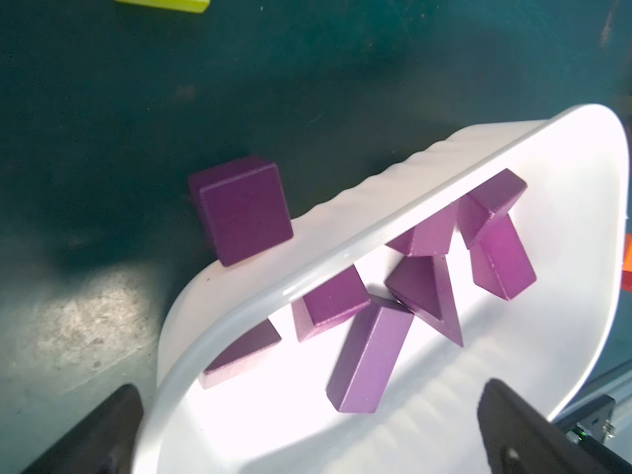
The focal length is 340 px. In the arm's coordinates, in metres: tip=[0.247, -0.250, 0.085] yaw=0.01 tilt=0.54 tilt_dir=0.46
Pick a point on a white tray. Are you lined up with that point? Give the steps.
White tray: at (264, 422)
Going straight down, the gripper lands at: (259, 314)
Error right in the image ≈ 0.010 m
Error up in the image ≈ -0.078 m
Image right, in the arm's axes = (cos(yaw), sin(yaw)) = (cos(0.01), sin(0.01)) = (1.000, 0.010)
Image up, in the arm's axes = (-sin(yaw), cos(yaw)) = (-0.010, 1.000)
Move = error right · image right + error up · image up = 0.010 · (1.000, 0.010) + (-0.078) · (-0.010, 1.000) = (0.011, -0.078) m
Goal = tip + move = (0.247, -0.250) + (0.011, -0.078) = (0.258, -0.328) m
Length of the move = √(0.011² + (-0.078)²) = 0.079 m
Lined up (within 0.02 m)? 0.079 ≥ 0.02, so no
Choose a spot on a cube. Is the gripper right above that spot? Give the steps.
Cube: at (238, 190)
Going straight down, the gripper lands at: (259, 314)
Error right in the image ≈ -0.006 m
Error up in the image ≈ 0.046 m
Image right, in the arm's axes = (cos(yaw), sin(yaw)) = (cos(0.01), sin(0.01)) = (1.000, 0.010)
Image up, in the arm's axes = (-sin(yaw), cos(yaw)) = (-0.010, 1.000)
Move = error right · image right + error up · image up = -0.006 · (1.000, 0.010) + 0.046 · (-0.010, 1.000) = (-0.006, 0.046) m
Goal = tip + move = (0.247, -0.250) + (-0.006, 0.046) = (0.241, -0.204) m
Length of the move = √((-0.006)² + 0.046²) = 0.046 m
Lined up (within 0.02 m)? 0.046 ≥ 0.02, so no
